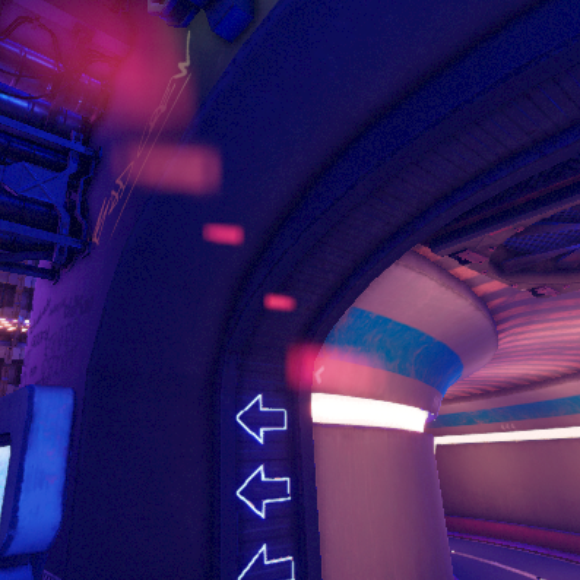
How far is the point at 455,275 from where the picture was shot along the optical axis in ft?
43.6

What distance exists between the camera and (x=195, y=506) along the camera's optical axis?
28.0ft

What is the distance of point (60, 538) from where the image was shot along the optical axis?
23.8ft

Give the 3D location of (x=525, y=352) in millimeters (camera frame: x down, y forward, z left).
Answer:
(3413, 27169, -12932)

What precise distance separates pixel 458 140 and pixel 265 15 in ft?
11.8

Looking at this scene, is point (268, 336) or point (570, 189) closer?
point (570, 189)

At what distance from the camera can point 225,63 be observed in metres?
6.20

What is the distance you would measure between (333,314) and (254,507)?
13.9ft

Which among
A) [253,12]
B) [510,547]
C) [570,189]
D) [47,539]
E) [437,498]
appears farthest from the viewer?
[510,547]

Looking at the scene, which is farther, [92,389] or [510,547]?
[510,547]

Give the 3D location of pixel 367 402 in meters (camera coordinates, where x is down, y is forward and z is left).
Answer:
(3.39, 14.61, -2.30)

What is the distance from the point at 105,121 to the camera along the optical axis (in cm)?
999

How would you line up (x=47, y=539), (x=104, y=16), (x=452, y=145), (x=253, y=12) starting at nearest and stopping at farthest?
(x=47, y=539) → (x=253, y=12) → (x=452, y=145) → (x=104, y=16)

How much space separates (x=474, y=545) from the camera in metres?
39.5

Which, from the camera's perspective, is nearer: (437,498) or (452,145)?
(452,145)

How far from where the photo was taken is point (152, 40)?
8691 millimetres

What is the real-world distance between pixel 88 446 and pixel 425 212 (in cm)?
728

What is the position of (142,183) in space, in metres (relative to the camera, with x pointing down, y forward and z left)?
(-1.80, 7.62, 2.49)

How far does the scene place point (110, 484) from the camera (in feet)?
25.0

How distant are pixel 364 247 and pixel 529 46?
455cm

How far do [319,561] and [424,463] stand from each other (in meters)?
8.70

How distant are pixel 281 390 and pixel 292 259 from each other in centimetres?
344

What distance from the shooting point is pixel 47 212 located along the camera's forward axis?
30.0 ft
